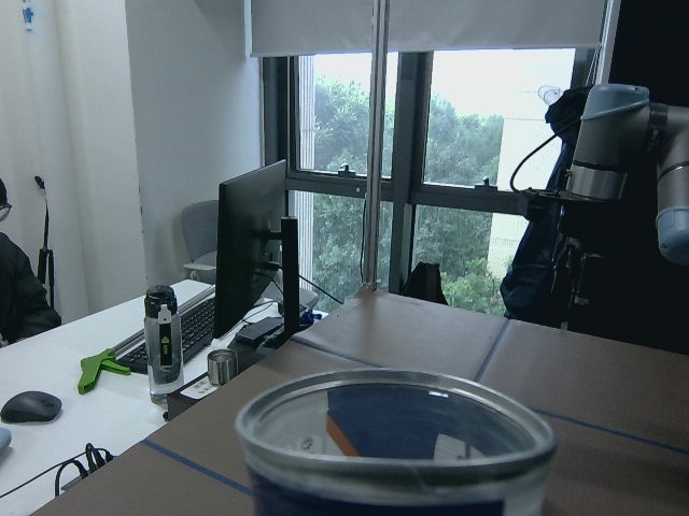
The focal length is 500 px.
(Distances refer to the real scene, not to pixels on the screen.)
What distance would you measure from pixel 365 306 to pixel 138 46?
157.8 centimetres

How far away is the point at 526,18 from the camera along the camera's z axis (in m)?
2.128

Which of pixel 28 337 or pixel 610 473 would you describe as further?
pixel 28 337

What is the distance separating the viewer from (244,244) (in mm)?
1070

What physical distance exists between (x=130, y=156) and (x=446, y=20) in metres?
1.521

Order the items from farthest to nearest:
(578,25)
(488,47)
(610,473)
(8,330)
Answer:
(488,47) → (578,25) → (8,330) → (610,473)

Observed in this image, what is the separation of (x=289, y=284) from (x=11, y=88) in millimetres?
1948

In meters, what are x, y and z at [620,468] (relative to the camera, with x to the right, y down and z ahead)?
(0.400, 0.302, 0.725)

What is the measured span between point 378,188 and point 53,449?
891 millimetres

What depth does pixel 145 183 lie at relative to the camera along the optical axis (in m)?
2.223

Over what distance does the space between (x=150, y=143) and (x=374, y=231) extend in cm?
136.7

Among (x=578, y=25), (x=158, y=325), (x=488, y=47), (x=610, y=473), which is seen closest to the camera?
(x=610, y=473)

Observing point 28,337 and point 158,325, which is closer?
point 158,325

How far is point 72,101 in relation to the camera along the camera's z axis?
2206mm

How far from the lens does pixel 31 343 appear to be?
124.3 centimetres

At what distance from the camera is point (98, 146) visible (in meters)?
2.219

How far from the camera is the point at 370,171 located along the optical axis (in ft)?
4.190

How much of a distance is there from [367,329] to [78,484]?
2.169 ft

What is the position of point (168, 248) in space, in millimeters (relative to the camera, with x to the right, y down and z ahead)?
(-847, -58, 2402)

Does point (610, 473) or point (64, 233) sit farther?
point (64, 233)

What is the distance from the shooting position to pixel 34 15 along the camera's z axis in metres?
2.046

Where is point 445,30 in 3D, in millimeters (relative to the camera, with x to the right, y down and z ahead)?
(453, -1045, 2266)

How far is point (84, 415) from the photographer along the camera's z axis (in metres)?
0.969
